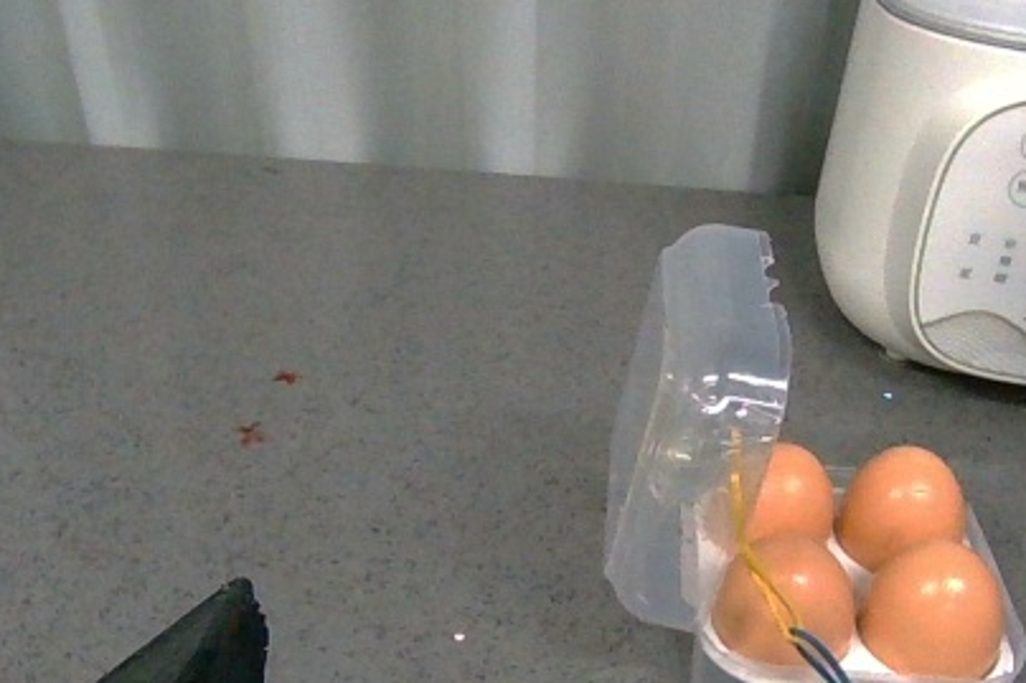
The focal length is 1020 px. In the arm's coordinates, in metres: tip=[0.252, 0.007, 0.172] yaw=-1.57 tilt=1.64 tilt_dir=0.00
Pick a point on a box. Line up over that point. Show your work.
Box: pixel (707, 379)
Going straight down, the gripper lands: below the image
Error right in the image: about 0.022 m
Error up in the image: about 0.141 m
Image right, in the arm's axes = (cos(yaw), sin(yaw)) = (cos(-1.57), sin(-1.57)) = (0.001, -1.000)
Image up, in the arm's axes = (-sin(yaw), cos(yaw)) = (1.000, 0.001)
Move = error right * image right + error up * image up = 0.022 * (0.001, -1.000) + 0.141 * (1.000, 0.001) = (0.141, -0.022) m
Target = tip + move = (0.252, 0.007) + (0.141, -0.022) = (0.393, -0.015) m
Length of the move = sqrt(0.141^2 + (-0.022)^2) = 0.143 m
Lined up already (within 0.02 m)? 0.143 >= 0.02, so no
